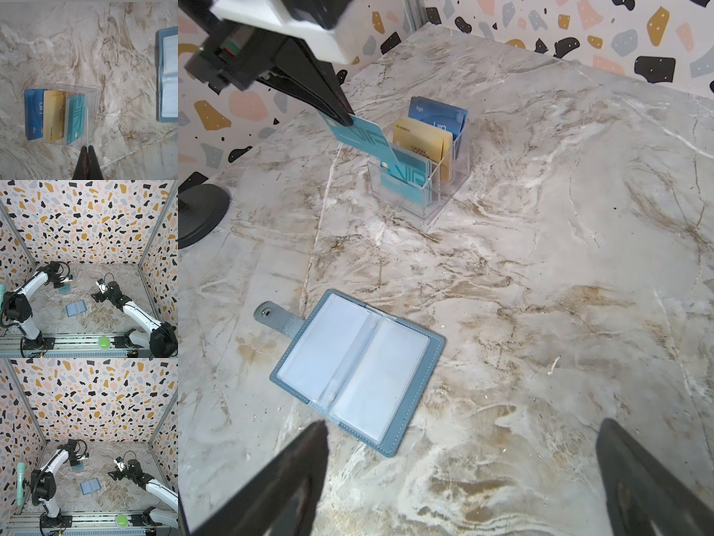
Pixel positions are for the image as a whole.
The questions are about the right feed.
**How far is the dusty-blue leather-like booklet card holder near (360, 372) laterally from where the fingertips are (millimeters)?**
99 millimeters left

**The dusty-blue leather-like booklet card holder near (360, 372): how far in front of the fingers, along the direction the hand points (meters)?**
0.150 meters

